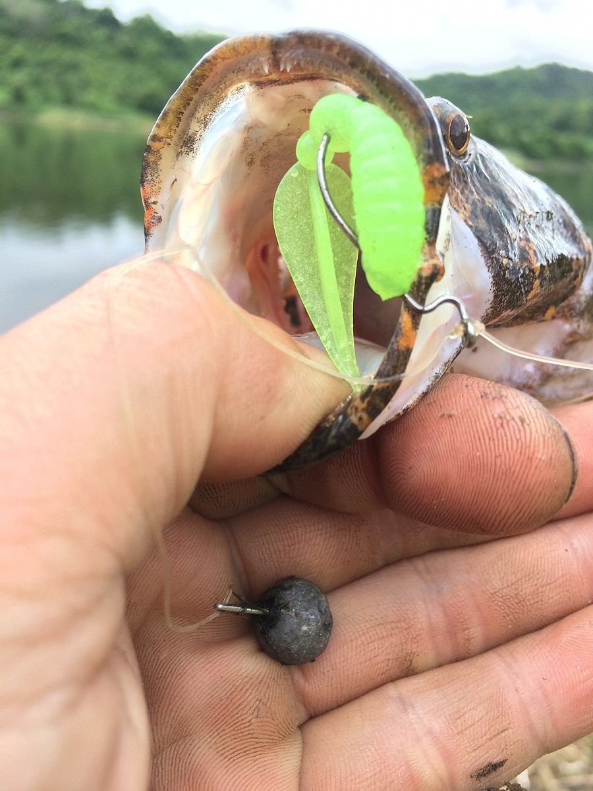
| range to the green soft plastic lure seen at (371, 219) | 132 mm. |
